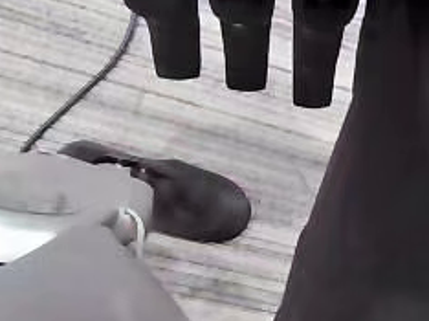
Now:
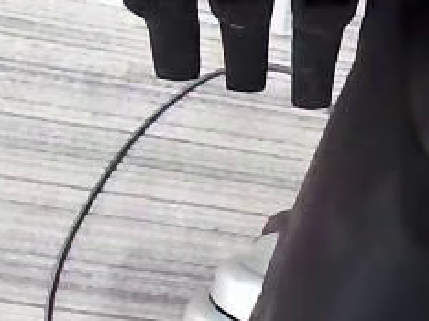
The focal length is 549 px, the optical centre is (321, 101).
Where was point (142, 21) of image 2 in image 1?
moved
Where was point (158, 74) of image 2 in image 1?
moved
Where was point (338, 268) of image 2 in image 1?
on the gripper
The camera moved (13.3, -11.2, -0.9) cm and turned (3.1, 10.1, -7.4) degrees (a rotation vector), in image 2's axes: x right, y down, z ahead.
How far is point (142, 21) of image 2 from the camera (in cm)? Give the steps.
Same point in image 1: it moved, so can't triangulate
Depth ≈ 6.3 cm
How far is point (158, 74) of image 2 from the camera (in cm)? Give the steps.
Same point in image 1: it moved, so can't triangulate
Depth ≈ 6.2 cm
